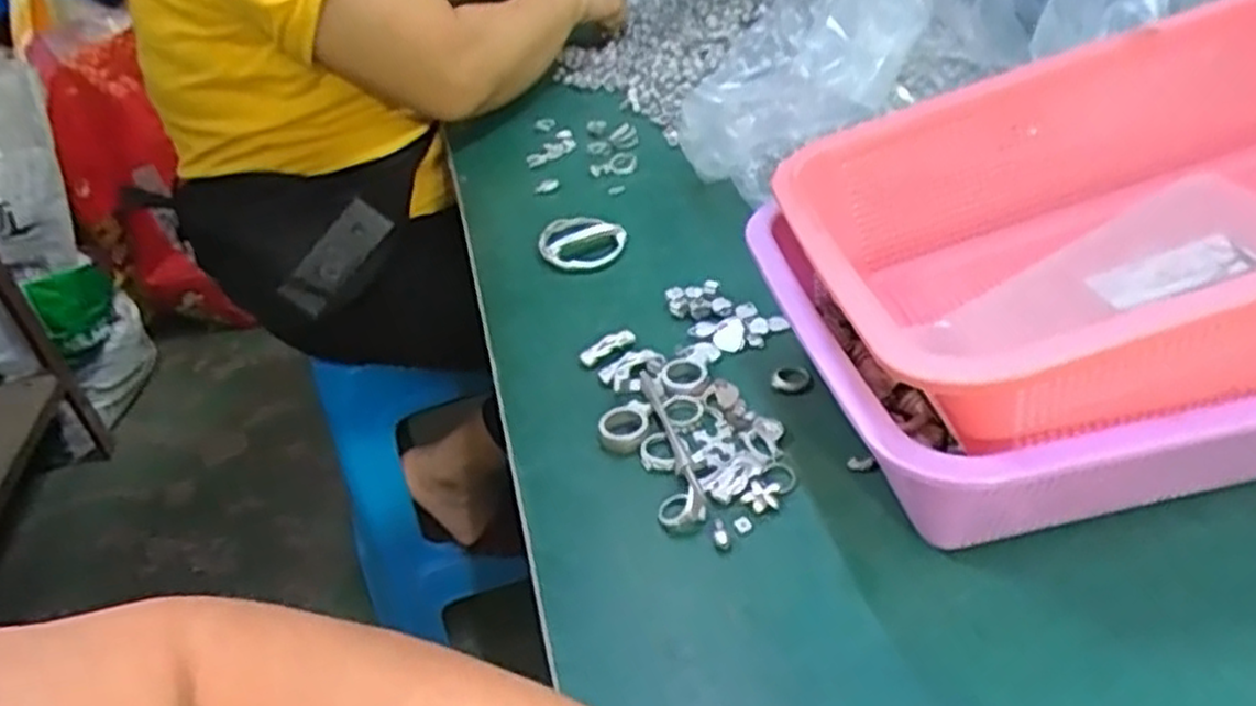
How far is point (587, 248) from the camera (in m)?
0.61
